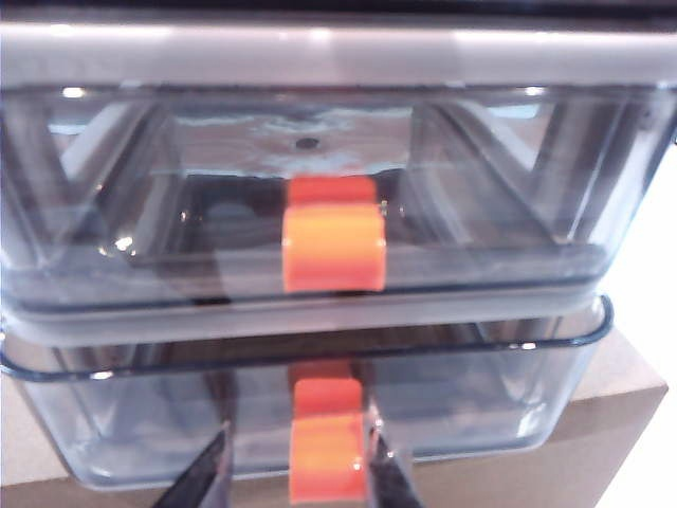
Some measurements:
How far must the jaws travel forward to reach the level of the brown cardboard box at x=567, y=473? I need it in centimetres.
The gripper's remaining advance to be level with the brown cardboard box at x=567, y=473 is 5.0 centimeters.
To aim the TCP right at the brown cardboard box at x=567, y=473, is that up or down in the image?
Judging by the wrist camera, the tool tip reaches alignment with the brown cardboard box at x=567, y=473 by moving down.
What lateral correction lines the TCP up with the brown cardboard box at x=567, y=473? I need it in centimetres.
I need to move sideways to line up with the brown cardboard box at x=567, y=473, and the move is 8.8 centimeters to the right.
